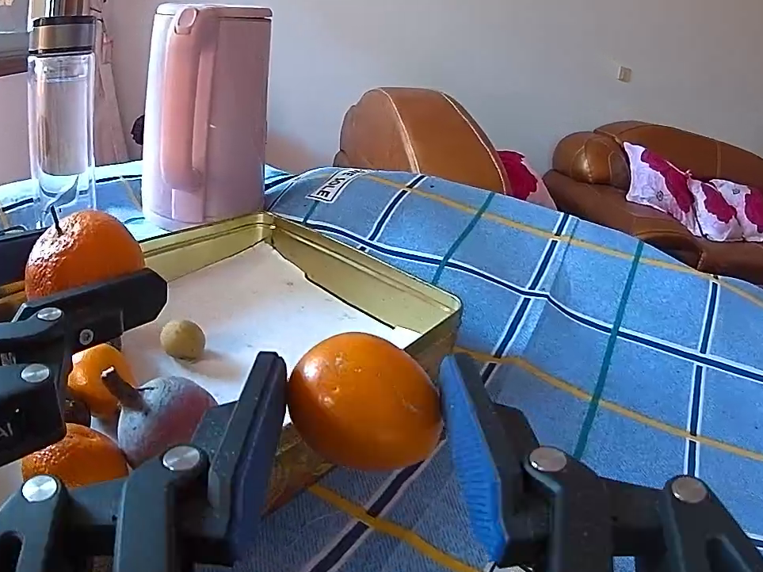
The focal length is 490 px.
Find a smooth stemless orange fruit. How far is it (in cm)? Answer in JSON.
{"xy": [364, 404], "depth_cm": 11.0}
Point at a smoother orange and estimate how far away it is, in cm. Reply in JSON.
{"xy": [83, 457], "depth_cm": 15.2}
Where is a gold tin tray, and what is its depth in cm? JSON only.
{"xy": [364, 282], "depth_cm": 35.0}
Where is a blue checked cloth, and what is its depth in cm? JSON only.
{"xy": [642, 364], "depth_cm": 30.8}
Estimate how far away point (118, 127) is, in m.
2.16
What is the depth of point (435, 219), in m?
0.45
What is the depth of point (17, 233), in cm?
15.5
